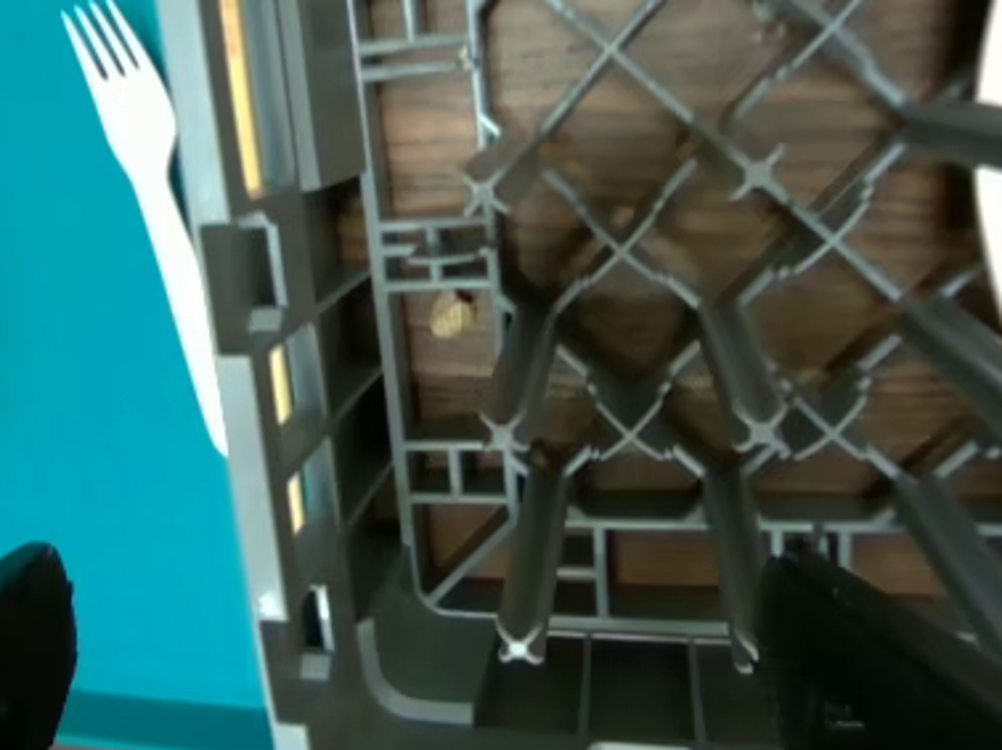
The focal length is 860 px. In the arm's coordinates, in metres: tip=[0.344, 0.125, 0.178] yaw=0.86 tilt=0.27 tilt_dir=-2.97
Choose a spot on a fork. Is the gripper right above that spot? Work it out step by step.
Fork: pixel (123, 80)
Going straight down, the gripper lands at: (539, 248)
Offset right in the image ≈ -0.136 m
Offset up in the image ≈ 0.048 m
Image right, in the arm's axes = (cos(yaw), sin(yaw)) = (cos(0.86), sin(0.86)) = (0.652, 0.758)
Image up, in the arm's axes = (-sin(yaw), cos(yaw)) = (-0.758, 0.652)
Move = offset right · image right + offset up · image up = -0.136 · (0.652, 0.758) + 0.048 · (-0.758, 0.652) = (-0.125, -0.072) m
New position = tip + move = (0.344, 0.125) + (-0.125, -0.072) = (0.219, 0.053) m
Length of the move = √((-0.125)² + (-0.072)²) = 0.144 m
Lined up (within 0.02 m)? 0.144 ≥ 0.02, so no
